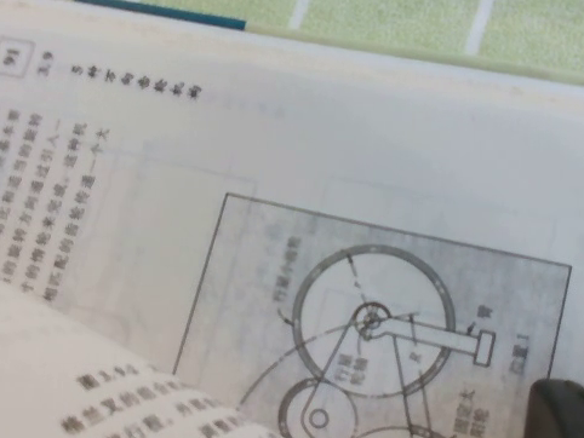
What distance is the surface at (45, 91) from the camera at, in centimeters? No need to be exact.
17 cm

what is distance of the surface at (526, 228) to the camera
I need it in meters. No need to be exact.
0.14 m

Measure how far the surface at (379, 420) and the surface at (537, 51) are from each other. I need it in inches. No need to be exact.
3 in

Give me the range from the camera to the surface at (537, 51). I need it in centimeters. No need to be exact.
16 cm

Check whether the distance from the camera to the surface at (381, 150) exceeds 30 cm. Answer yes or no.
No

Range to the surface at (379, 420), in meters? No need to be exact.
0.13 m

